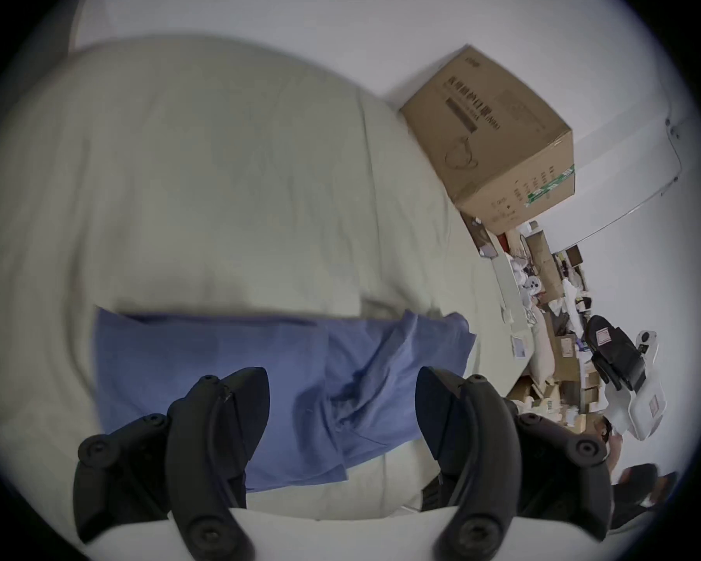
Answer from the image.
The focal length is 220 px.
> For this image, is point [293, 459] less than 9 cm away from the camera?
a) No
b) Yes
a)
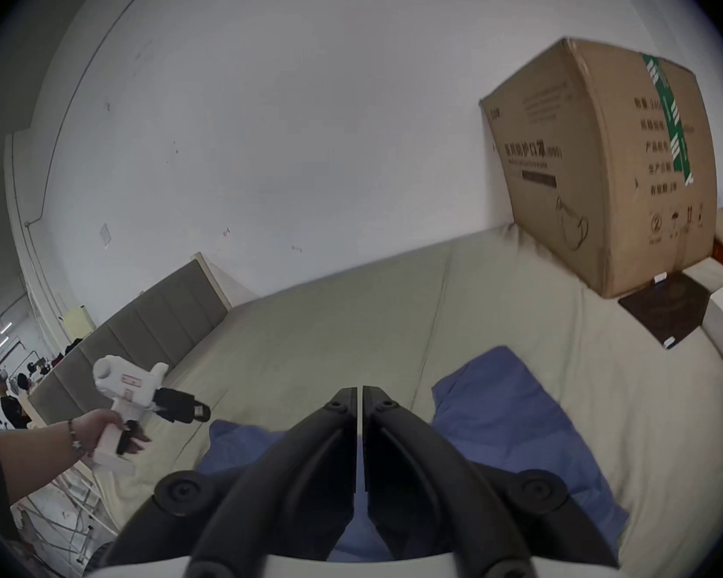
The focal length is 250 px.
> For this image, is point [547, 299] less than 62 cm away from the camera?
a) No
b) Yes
b)
